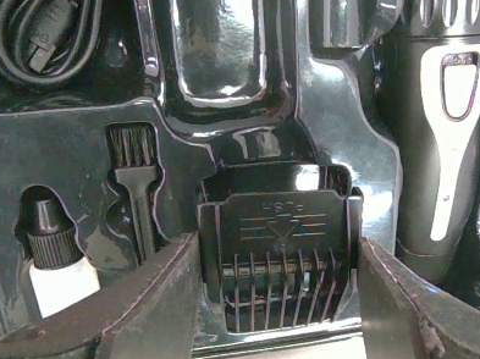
### To keep the slim black clipper @ (446, 126) from colliding with the black comb attachment @ (279, 247), which sideways direction in the image should it not be moved, right or left?
A. right B. left
B.

### Would pulling the small brush @ (131, 180) to the right bring it closer to the centre of the photo?
A. yes B. no
A.

### Suppose a fan blew on the small brush @ (131, 180) from the side that faces away from the centre of the picture. Which way would it get pushed, right or left?
A. left B. right
B.

### Which sideways nudge to the slim black clipper @ (446, 126) is the risky one with the black comb attachment @ (279, 247) nearby, left or right from the camera's view?
A. left B. right
A.

